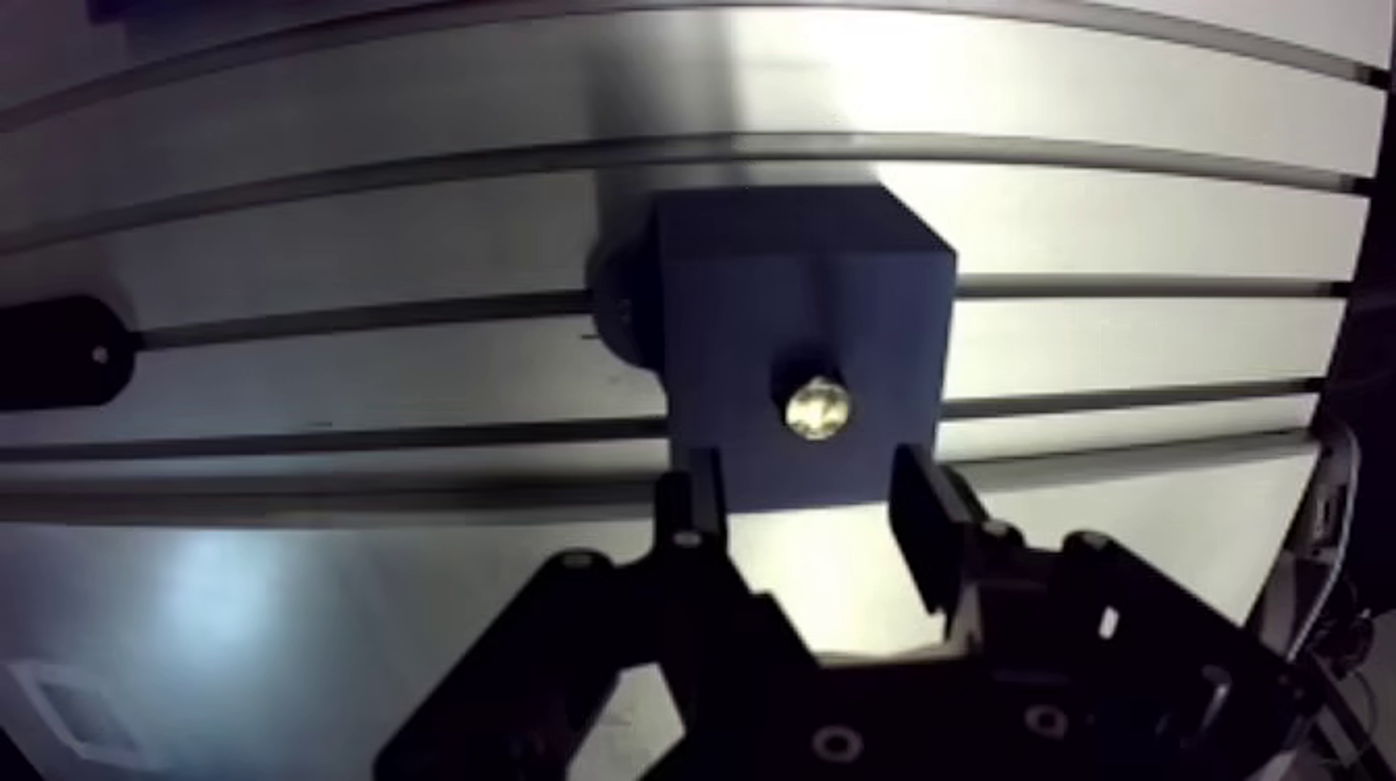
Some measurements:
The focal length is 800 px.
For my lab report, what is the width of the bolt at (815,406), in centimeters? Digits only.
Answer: 1.6
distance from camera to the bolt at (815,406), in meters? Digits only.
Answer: 0.197
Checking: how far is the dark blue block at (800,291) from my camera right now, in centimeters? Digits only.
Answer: 19.1
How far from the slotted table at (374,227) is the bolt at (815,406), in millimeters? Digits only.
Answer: 155
